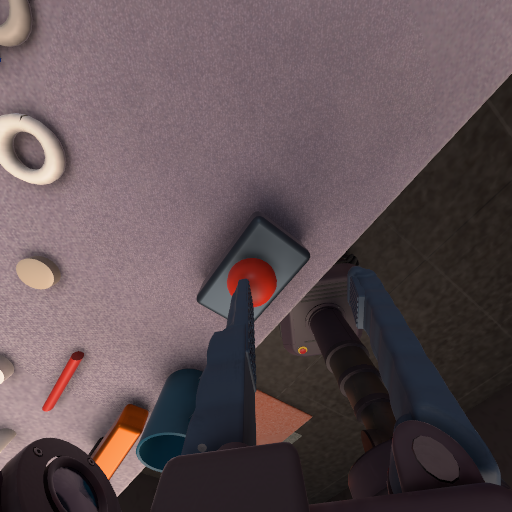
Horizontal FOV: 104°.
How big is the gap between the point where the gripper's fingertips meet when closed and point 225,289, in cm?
4.2

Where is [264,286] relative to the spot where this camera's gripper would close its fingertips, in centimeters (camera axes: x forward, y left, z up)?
(0.0, -1.3, 0.7)

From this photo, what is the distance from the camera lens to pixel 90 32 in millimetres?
185

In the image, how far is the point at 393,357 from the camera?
0.320 feet

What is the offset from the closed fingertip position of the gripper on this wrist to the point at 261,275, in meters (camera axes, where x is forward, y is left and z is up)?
(0.000, -0.010, 0.018)

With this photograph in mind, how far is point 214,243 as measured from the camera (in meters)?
0.261

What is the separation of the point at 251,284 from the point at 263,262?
2.9 centimetres

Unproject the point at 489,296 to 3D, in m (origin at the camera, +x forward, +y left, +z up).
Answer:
(1.188, -1.406, -0.244)

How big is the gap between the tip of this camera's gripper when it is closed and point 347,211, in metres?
0.163

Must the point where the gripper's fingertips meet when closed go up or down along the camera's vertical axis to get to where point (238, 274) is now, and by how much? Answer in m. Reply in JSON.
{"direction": "up", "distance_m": 0.019}

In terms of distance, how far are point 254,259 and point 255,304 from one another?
0.048 meters

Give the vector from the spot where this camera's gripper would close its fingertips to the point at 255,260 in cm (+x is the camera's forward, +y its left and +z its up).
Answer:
(1.0, -0.4, 3.3)

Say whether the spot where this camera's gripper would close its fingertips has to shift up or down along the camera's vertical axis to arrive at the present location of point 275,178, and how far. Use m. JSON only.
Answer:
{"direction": "up", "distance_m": 0.131}

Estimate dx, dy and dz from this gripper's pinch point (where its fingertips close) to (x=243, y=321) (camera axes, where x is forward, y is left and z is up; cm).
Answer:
(-6.7, 0.4, -0.6)

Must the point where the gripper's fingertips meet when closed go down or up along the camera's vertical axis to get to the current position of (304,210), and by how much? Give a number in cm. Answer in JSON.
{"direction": "up", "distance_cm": 9.6}

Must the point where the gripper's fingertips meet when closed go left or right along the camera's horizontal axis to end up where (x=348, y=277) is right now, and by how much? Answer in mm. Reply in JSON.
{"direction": "right", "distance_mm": 88}

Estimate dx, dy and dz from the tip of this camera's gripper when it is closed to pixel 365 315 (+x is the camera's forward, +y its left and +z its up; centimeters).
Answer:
(-5.3, -8.6, -0.6)

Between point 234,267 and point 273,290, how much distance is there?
0.159ft

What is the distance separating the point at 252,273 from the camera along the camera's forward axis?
0.653 ft

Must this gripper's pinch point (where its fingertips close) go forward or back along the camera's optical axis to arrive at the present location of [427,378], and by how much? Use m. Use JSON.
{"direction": "back", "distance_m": 0.118}
